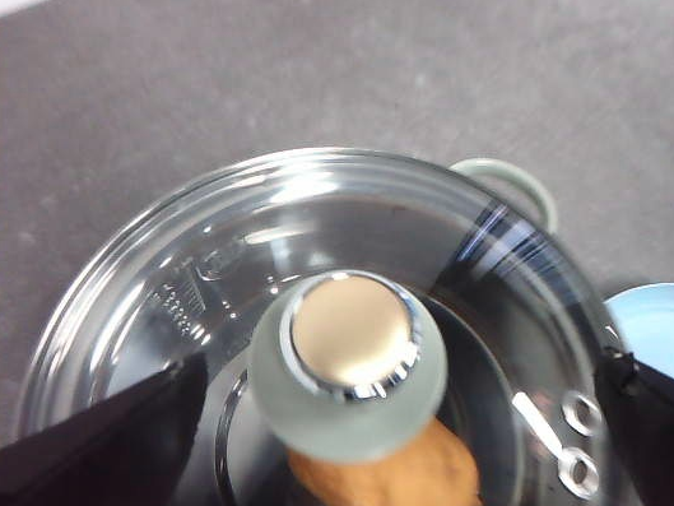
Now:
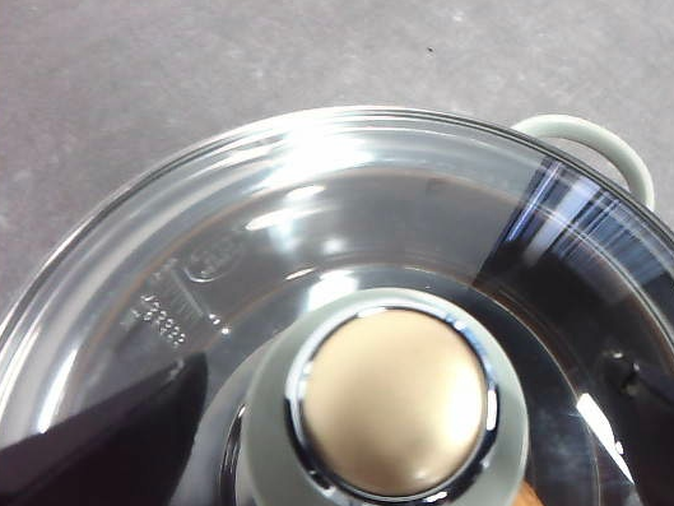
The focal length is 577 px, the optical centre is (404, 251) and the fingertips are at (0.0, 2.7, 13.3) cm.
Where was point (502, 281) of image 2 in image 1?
[451, 291]
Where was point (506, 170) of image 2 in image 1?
[444, 198]
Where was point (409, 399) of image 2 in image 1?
[361, 329]
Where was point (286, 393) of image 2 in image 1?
[281, 326]
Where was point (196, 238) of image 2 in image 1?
[206, 243]
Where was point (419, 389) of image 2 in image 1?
[368, 323]
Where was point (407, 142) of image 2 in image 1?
[369, 175]
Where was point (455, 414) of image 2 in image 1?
[390, 340]
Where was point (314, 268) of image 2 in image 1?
[298, 275]
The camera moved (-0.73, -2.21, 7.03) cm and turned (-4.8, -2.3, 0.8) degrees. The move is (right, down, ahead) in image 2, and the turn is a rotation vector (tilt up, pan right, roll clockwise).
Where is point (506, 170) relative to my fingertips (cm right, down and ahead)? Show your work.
Same point in image 1: (444, 198)
Lens distortion: small
Corrected for the turn = (444, 198) rotated by (4.8, 2.3, -0.8) degrees = (467, 148)
Disparity in x = 467 - 506 = -39 px
Pixels from centre = 467 - 404 = 63 px
Depth = (focal length · move right - pixels from centre · move ahead) / disparity = (577 · (-0.73) - 63 · 7.03) / (-39) = (-421.21 - 442.89) / (-39) = -864.1 / (-39) = 22.2 cm
Right of the camera = (x - centre x) · depth / focal length = (506 - 404) · 22.2 / 577 = 3.9 cm
Down from the camera = (y - centre y) · depth / focal length = (170 - 251) · 22.2 / 577 = -3.1 cm
From the fingertips = (right, down, depth) - fingertips = (3.9, -3.1, 22.2) - (0.0, 2.7, 13.3) = (3.9, -5.8, 8.9) cm
Between the fingers? no
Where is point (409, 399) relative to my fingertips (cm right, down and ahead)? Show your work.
Same point in image 1: (361, 329)
Lens distortion: small
Corrected for the turn = (361, 329) rotated by (4.8, 2.3, -0.8) degrees = (385, 281)
Disparity in y = 281 - 399 = -118 px
Pixels from centre = 281 - 251 = 30 px
Depth = (focal length · move down - pixels from centre · move ahead) / disparity = (577 · (-2.21) - 30 · 7.03) / (-118) = (-1275.17 - 210.9) / (-118) = -1486.07 / (-118) = 12.6 cm
Right of the camera = (x - centre x) · depth / focal length = (409 - 404) · 12.6 / 577 = 0.1 cm
Down from the camera = (y - centre y) · depth / focal length = (399 - 251) · 12.6 / 577 = 3.2 cm
From the fingertips = (right, down, depth) - fingertips = (0.1, 3.2, 12.6) - (0.0, 2.7, 13.3) = (0.1, 0.5, -0.7) cm
Between the fingers? yes
